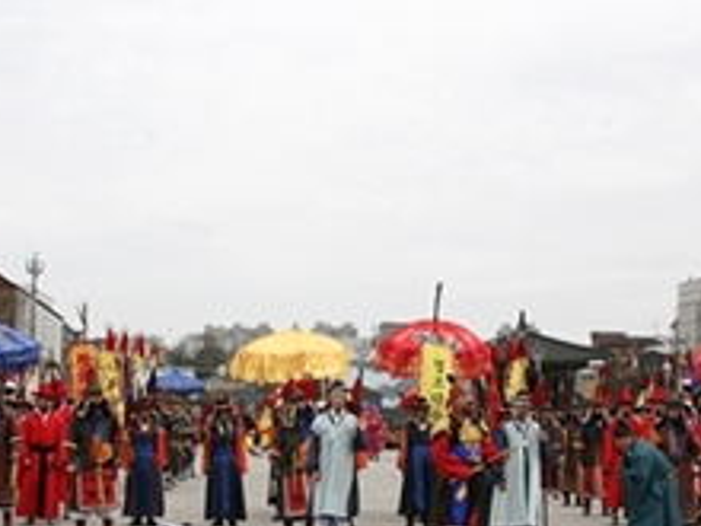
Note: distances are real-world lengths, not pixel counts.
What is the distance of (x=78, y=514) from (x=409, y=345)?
6.21 metres

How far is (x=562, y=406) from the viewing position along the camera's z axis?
3405 cm

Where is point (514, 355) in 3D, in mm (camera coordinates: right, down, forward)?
(2364, 1340, 22345)

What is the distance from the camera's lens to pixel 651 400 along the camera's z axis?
2270cm

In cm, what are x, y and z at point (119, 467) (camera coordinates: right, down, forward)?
(-291, 258, 1945)

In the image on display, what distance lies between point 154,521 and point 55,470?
1462 mm

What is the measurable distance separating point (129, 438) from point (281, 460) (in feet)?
7.38

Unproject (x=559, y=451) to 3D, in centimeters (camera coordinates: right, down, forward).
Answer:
(420, 379, 3111)

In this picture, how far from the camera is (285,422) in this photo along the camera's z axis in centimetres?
1927

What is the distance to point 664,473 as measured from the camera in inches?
651

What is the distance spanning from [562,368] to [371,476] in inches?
272

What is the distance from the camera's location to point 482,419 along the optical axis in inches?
707

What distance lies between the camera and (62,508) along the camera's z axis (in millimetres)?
22064

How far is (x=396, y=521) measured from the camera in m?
23.5

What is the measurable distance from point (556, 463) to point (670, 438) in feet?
37.6

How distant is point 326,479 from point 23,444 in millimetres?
4522

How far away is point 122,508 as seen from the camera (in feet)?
67.4

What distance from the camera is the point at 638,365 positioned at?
44.6 m
